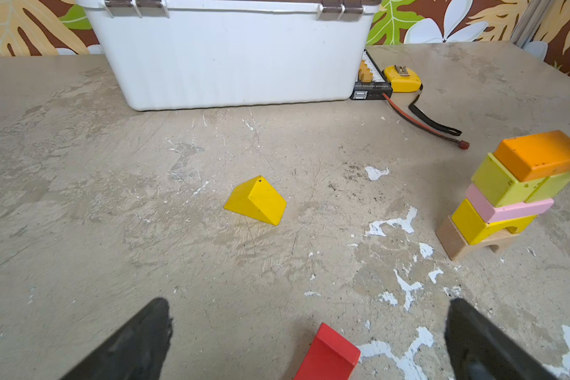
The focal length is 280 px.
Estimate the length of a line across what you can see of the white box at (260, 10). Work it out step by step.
Actual size ≈ 31.1 cm
Endpoints: (84, 10), (378, 10)
Size in pixels = 378 - 84 = 294 px
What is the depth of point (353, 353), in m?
0.181
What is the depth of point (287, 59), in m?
0.358
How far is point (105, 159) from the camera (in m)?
0.307
